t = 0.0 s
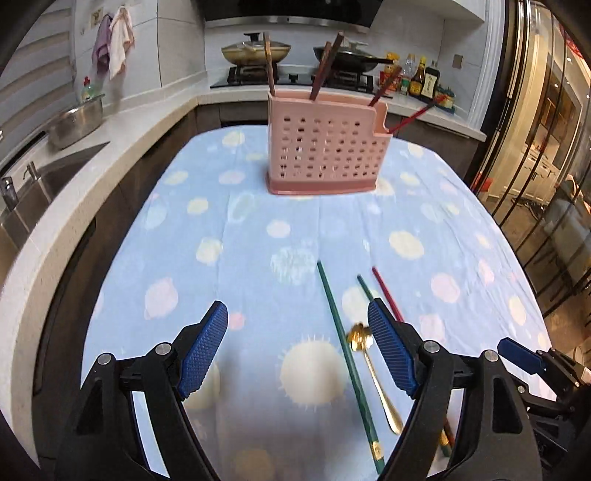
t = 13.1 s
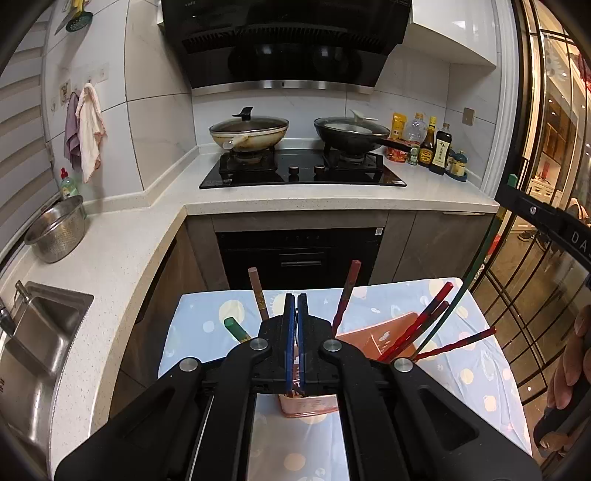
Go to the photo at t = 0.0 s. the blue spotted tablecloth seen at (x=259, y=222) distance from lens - 29.2 cm
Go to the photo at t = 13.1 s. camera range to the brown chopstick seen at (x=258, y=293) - 18.6 cm
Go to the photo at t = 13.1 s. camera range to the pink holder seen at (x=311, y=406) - 21.3 cm
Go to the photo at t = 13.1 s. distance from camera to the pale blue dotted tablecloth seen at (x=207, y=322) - 38.6 cm
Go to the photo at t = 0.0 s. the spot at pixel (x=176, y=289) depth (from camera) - 21.7 cm
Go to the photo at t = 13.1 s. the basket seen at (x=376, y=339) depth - 26.6 cm
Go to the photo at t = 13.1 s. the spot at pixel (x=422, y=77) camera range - 88.8 cm
